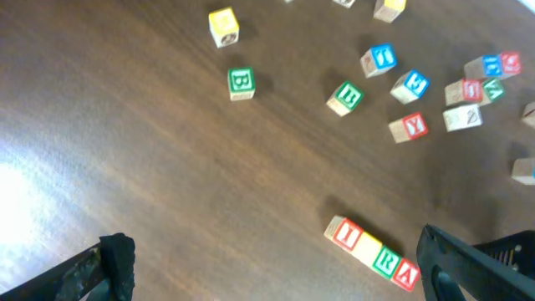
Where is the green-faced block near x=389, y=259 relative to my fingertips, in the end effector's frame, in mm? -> Right 151 millimeters / down 196 millimeters / forward 171 millimeters.
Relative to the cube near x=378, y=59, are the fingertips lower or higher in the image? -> Lower.
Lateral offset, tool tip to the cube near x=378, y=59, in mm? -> Right 149 millimeters.
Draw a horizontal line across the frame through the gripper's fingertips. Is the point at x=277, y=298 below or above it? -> Below.
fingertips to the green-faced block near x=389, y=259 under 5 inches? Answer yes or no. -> No.
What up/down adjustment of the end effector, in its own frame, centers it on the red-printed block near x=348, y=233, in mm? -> Down 164 millimeters.
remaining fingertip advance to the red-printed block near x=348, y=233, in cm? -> 18.2 centimeters.
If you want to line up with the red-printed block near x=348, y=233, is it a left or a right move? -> Right.
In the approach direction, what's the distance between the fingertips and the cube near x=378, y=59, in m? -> 0.312 meters.
